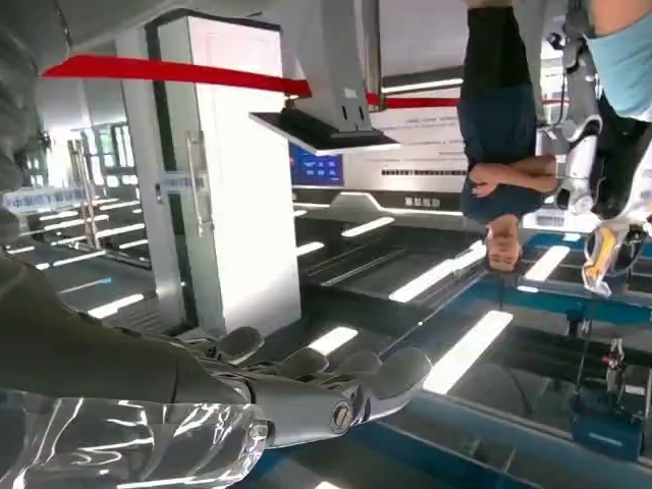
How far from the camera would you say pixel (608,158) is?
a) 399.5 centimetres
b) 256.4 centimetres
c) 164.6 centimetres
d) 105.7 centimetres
c)

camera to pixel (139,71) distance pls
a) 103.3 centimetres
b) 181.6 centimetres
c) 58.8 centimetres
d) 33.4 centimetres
a)

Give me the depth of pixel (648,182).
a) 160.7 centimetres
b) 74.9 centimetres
a)

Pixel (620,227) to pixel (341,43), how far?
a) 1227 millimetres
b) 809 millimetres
a)

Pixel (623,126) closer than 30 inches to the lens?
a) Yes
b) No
b)

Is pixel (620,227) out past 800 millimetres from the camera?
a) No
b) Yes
b)

